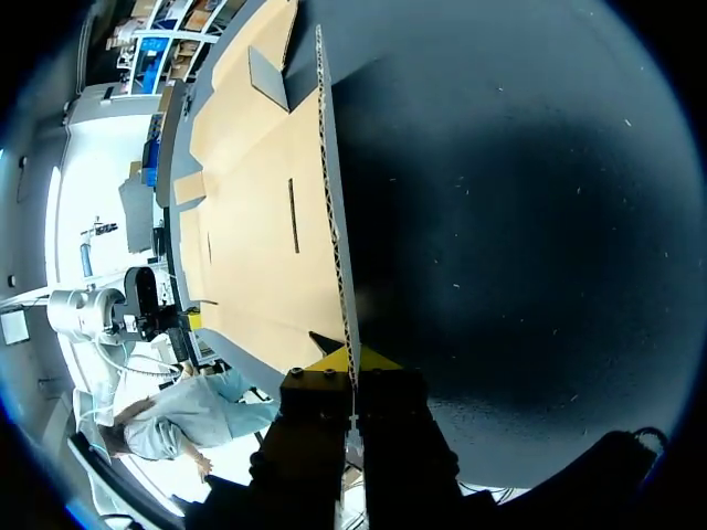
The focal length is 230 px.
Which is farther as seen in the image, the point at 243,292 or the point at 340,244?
the point at 243,292

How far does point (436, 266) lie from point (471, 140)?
0.154ft

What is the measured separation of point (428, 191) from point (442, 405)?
0.293 feet

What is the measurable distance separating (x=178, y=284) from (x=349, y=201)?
697 millimetres

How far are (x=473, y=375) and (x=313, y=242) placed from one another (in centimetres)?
9.6

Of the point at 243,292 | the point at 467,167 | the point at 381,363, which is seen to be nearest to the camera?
the point at 467,167

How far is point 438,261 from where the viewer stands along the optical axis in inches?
3.14

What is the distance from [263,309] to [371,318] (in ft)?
0.318

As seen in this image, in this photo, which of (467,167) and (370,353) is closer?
(467,167)

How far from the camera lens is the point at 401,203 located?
0.085 meters

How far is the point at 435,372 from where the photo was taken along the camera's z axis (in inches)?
3.35

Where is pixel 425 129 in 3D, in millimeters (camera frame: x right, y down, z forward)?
(26, -50, 73)

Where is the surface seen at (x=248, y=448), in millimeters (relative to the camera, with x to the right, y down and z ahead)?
(-1793, 3037, 2633)

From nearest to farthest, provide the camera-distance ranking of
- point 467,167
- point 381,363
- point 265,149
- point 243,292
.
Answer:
1. point 467,167
2. point 381,363
3. point 265,149
4. point 243,292

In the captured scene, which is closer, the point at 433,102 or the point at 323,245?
the point at 433,102

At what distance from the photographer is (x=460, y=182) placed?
7.0 cm

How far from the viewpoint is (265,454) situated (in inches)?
1.79

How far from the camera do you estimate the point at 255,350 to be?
0.189 metres

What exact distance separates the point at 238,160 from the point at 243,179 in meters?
0.028

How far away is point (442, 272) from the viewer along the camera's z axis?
0.079 m

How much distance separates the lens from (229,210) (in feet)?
0.625

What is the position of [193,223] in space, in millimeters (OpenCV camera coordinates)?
(-237, -61, 276)

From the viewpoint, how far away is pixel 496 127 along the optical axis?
57 millimetres
